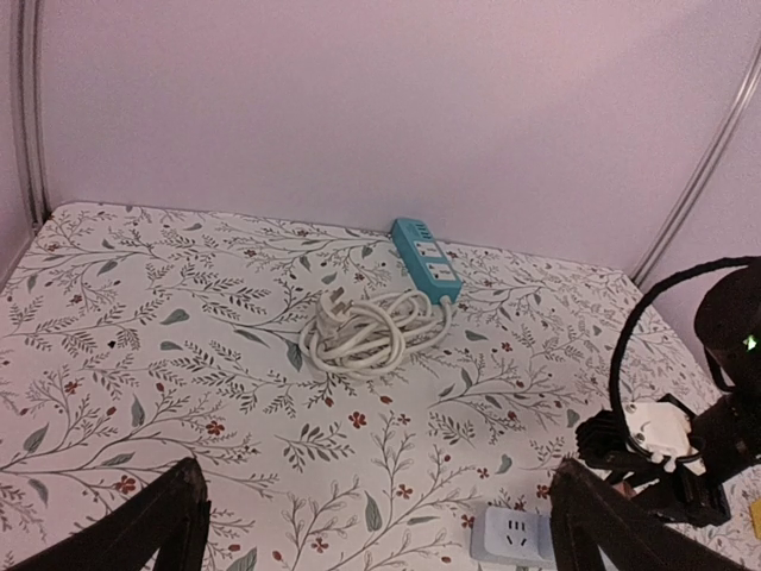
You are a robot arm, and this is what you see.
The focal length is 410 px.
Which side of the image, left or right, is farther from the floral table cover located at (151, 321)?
Right.
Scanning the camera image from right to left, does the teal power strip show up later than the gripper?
No.
